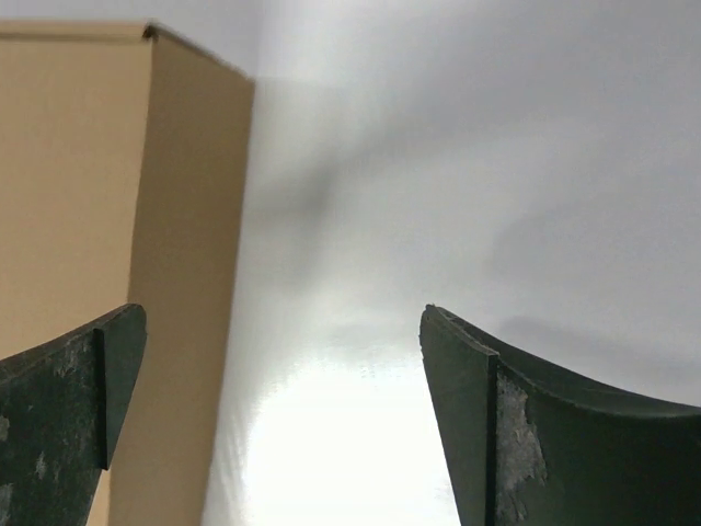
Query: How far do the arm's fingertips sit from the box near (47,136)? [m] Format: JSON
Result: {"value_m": 0.11}
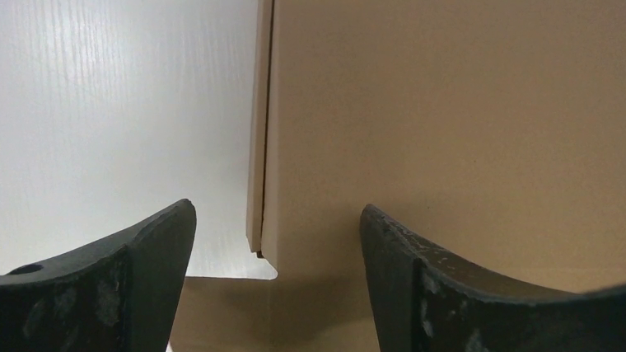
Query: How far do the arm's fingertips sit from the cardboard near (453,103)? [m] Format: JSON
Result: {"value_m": 0.10}
